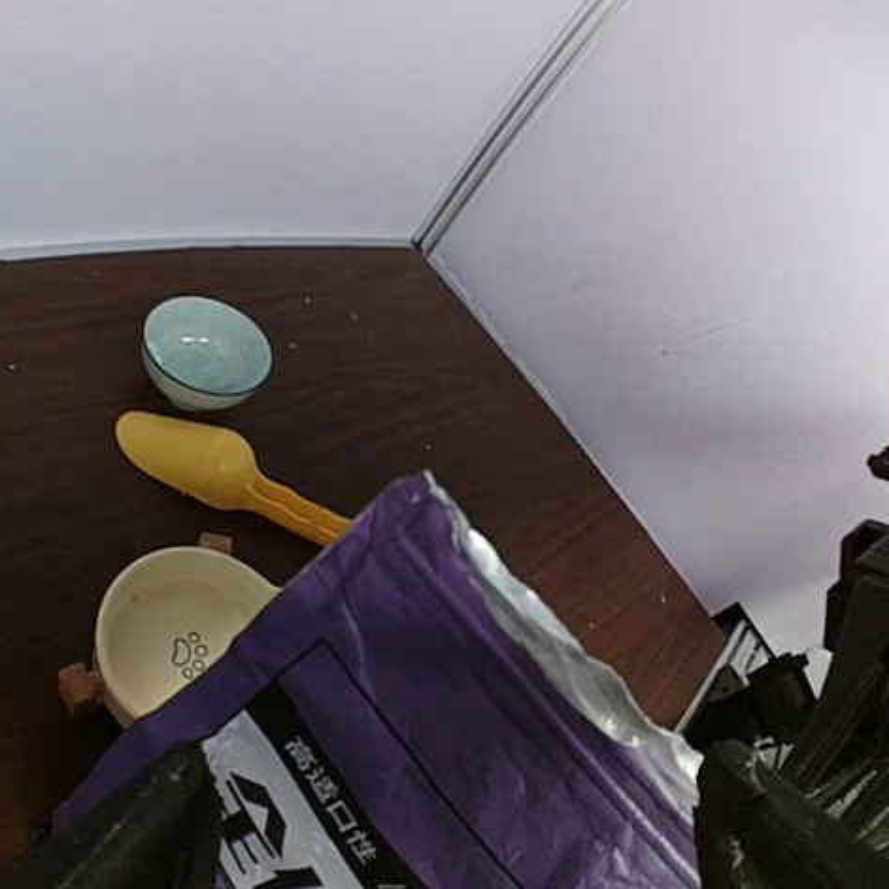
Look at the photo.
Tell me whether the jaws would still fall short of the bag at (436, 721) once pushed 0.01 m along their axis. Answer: Yes
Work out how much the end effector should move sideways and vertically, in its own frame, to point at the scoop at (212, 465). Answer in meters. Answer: Left by 0.181 m and down by 0.104 m
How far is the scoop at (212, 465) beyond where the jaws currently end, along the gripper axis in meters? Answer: 0.337 m
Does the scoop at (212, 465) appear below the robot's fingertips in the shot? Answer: No
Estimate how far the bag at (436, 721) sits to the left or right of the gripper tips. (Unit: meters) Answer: Left by 0.004 m
